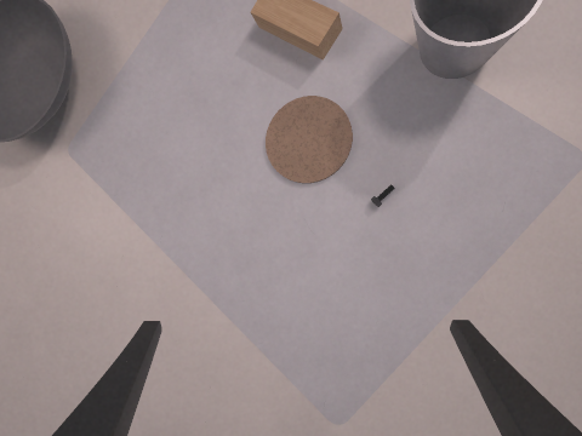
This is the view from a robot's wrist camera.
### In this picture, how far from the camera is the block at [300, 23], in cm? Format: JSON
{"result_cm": 35.3}

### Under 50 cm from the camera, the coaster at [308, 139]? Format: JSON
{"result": true}

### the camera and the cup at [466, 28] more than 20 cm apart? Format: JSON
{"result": true}

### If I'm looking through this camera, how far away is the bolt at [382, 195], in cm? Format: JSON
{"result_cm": 34.1}

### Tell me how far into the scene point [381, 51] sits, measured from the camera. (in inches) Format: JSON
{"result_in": 14.1}

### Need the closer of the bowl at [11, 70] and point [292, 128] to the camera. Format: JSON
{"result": "point [292, 128]"}

